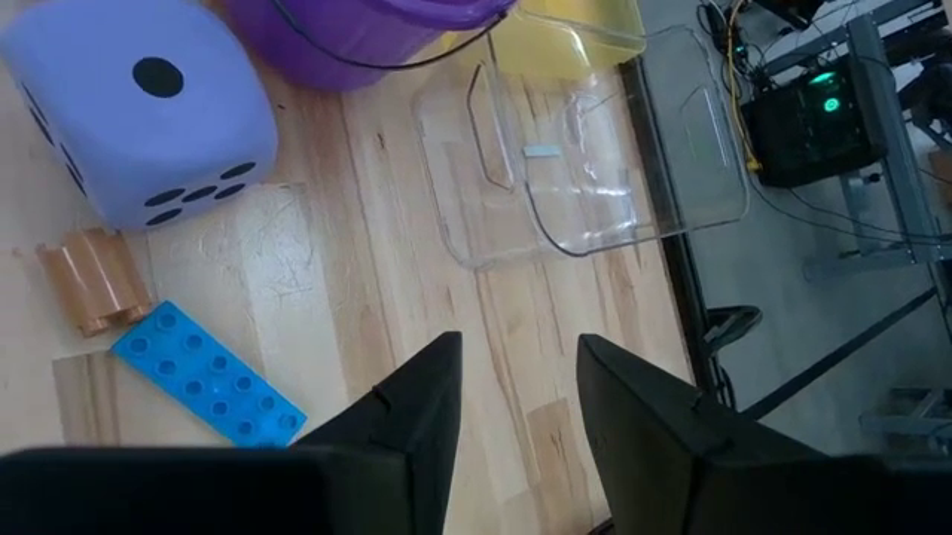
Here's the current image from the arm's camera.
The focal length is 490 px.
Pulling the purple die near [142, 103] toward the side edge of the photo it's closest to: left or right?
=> left
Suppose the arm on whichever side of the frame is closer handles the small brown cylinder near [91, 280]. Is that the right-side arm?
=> no
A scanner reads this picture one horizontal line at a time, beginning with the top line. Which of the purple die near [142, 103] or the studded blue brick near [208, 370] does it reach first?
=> the purple die
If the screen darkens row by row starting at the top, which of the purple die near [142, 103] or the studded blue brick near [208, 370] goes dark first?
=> the purple die
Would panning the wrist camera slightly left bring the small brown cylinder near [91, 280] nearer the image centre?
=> yes
